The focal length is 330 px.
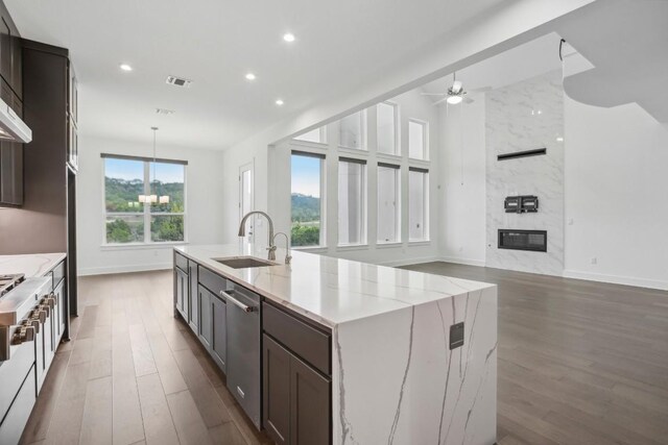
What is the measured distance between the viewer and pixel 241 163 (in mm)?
7375

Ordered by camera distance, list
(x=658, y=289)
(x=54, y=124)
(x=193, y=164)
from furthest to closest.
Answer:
(x=193, y=164) → (x=658, y=289) → (x=54, y=124)

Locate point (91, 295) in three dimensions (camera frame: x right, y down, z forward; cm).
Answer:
(-373, 112, 509)

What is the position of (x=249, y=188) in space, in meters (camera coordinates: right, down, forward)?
(-1.78, -0.73, 7.03)

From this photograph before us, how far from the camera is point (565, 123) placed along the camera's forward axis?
656 cm

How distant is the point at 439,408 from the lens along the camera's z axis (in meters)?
1.48

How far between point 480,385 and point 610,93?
3.23 meters

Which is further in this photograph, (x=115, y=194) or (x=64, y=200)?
(x=115, y=194)

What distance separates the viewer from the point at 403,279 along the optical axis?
1.90 m

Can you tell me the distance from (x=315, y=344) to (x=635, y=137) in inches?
279

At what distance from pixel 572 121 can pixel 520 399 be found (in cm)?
629

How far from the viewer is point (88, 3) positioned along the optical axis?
2.66 m

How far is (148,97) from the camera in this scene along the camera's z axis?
4691mm

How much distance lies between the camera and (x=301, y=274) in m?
2.12

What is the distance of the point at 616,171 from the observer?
5.88 meters

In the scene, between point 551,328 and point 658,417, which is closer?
point 658,417

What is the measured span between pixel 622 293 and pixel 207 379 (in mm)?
6034

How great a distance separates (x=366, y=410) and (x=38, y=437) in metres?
1.92

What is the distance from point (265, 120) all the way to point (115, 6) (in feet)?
10.4

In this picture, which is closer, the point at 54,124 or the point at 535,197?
the point at 54,124

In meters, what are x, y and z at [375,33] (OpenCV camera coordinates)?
(0.39, -1.78, 3.12)

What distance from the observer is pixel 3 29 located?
102 inches

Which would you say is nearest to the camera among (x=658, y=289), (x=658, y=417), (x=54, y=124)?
(x=658, y=417)
